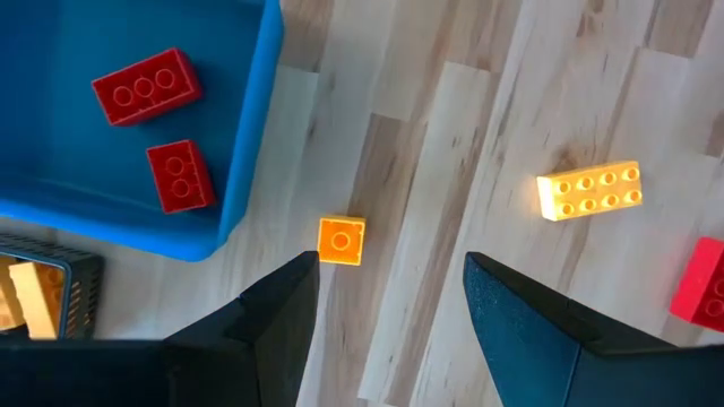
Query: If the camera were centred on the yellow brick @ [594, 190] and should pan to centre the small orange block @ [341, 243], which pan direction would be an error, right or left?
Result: right
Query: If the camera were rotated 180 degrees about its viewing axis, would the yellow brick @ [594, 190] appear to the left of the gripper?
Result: yes
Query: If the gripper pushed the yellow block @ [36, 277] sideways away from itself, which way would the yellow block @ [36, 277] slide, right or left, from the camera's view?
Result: left
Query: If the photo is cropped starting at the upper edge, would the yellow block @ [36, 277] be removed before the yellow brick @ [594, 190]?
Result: no
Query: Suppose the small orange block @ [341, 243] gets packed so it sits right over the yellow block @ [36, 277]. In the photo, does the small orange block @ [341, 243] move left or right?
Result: left
